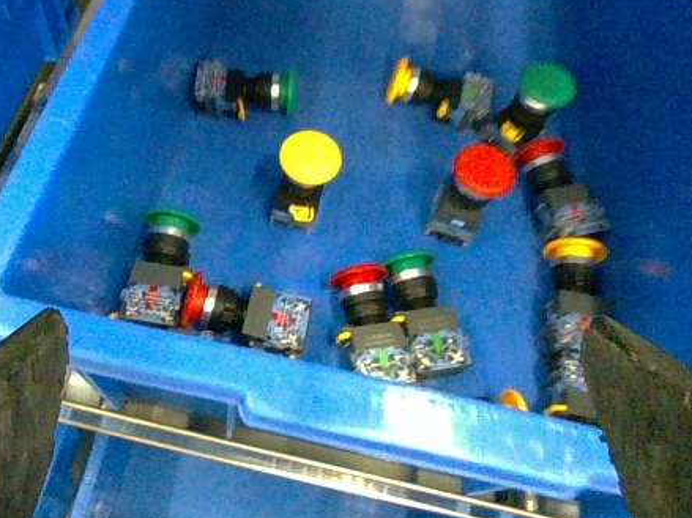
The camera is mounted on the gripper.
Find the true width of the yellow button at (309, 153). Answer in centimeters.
3.9 cm
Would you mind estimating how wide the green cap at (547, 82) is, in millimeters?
37 mm
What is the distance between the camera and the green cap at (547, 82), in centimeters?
43.9 cm
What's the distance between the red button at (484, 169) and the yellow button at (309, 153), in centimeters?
11.0 cm
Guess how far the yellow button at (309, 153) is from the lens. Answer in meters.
0.402 m
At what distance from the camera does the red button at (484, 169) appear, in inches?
15.6 in
